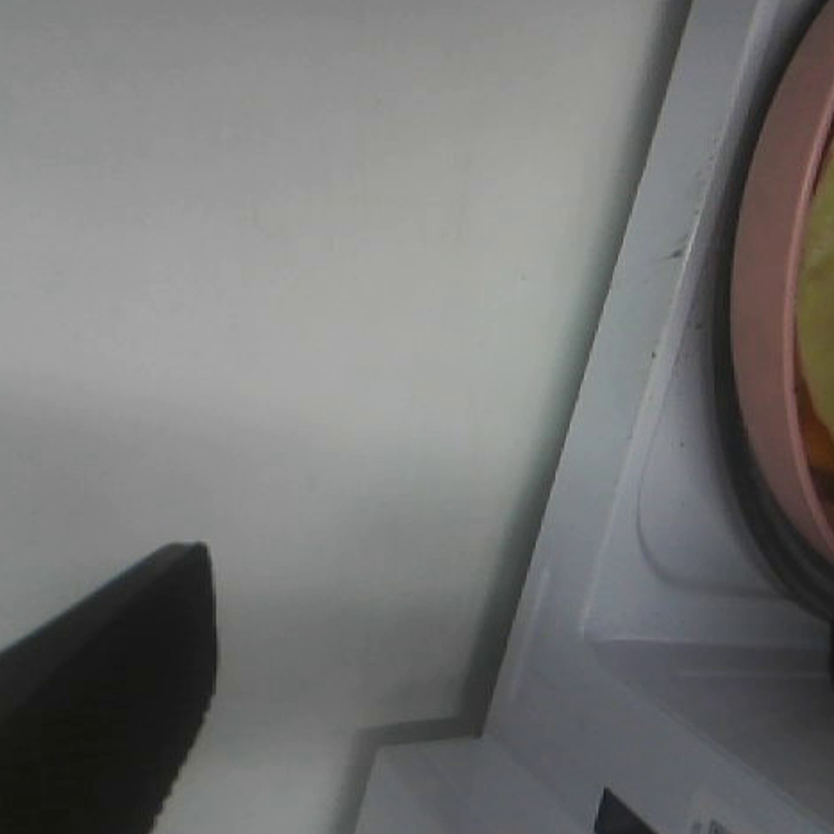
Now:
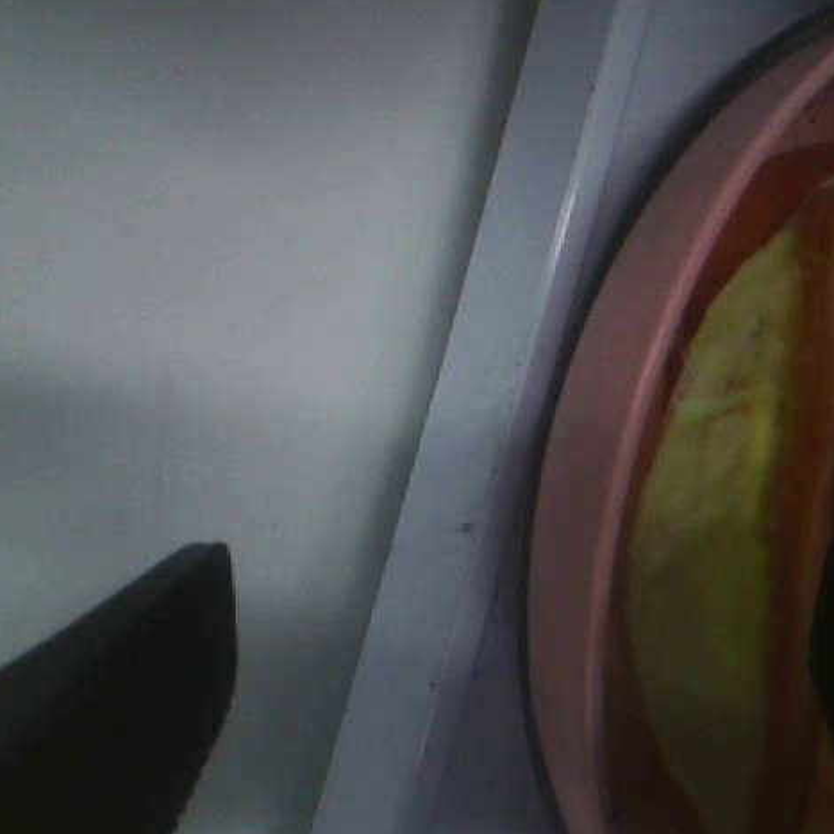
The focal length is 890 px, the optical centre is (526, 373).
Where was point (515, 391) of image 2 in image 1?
[712, 158]
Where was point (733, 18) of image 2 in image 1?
out of view
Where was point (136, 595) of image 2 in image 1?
on the gripper
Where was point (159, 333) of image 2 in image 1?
[459, 125]
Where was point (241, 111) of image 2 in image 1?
out of view
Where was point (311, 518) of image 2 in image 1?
[544, 276]
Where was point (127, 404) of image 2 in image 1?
[438, 174]
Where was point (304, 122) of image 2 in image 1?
out of view
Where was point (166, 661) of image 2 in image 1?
on the gripper
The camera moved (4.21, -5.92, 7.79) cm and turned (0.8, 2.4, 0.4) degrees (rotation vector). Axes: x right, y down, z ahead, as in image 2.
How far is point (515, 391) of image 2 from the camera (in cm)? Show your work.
Match in image 1: (712, 158)
Lens distortion: small
Corrected for the turn = (712, 158) rotated by (-0.8, -2.4, -0.4) degrees = (671, 172)
Disparity in y = 172 - 391 = -219 px
Pixels from centre = 172 - 373 = -201 px
Depth = (focal length · move down - pixels from centre · move ahead) / disparity = (890 · (-5.92) - (-201) · 7.79) / (-219) = (-5268.8 - (-1565.79)) / (-219) = -3703.01 / (-219) = 16.9 cm
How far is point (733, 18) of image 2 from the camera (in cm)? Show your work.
Match in image 1: out of view, so can't triangulate
Depth ≈ 19.0 cm
